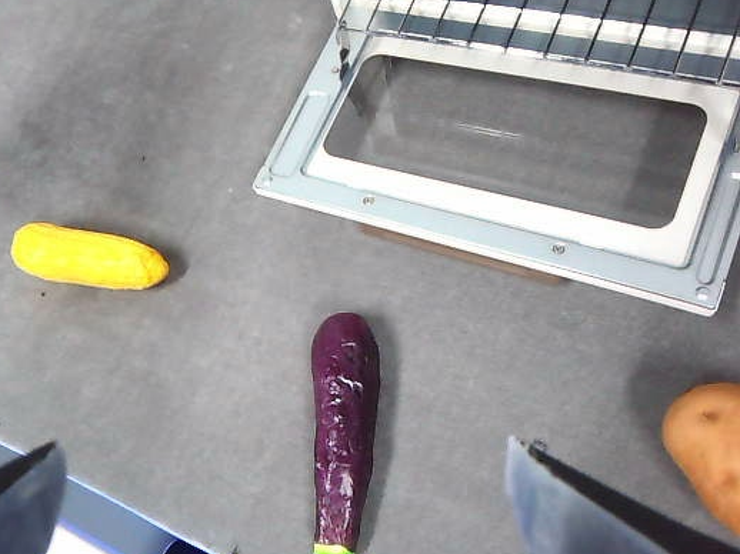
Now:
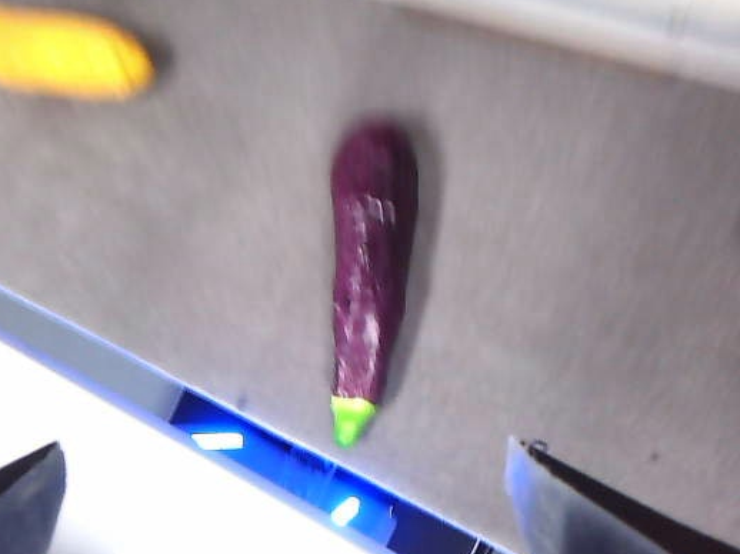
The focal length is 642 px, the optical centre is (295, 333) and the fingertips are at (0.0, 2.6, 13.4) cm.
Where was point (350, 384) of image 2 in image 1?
[330, 533]
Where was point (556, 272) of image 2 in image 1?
[490, 437]
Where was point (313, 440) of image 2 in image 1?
out of view
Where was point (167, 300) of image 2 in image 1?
[172, 462]
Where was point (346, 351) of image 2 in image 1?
[326, 504]
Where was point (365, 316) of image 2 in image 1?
[341, 473]
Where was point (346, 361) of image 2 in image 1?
[327, 513]
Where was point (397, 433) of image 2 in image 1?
out of view
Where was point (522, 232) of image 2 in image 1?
[462, 404]
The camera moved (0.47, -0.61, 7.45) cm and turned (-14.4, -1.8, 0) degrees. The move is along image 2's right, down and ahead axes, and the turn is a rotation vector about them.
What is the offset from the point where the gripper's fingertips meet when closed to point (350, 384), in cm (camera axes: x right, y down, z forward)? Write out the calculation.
In image 1: (330, 533)
Lens distortion: small, but the point shifts too little to triangulate reliably
Depth: about 31.9 cm
Right of the camera = (x - centre x) * depth / focal length = (350 - 295) * 31.9 / 642 = 2.7 cm
Down from the camera = (y - centre y) * depth / focal length = (384 - 333) * 31.9 / 642 = 2.5 cm
Offset = (right, down, depth) - fingertips = (2.7, 2.5, 31.9) - (0.0, 2.6, 13.4) = (2.7, -0.1, 18.5) cm
If I closed now, would that point be between the fingertips? no
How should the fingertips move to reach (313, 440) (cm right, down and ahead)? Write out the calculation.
In image 1: out of view, so can't triangulate
Depth: about 35.2 cm
Right of the camera = (x - centre x) * depth / focal length = (313 - 295) * 35.2 / 642 = 1.0 cm
Down from the camera = (y - centre y) * depth / focal length = (440 - 333) * 35.2 / 642 = 5.9 cm
Offset = (right, down, depth) - fingertips = (1.0, 5.9, 35.2) - (0.0, 2.6, 13.4) = (1.0, 3.3, 21.8) cm
If I closed now, would that point be between the fingertips? no
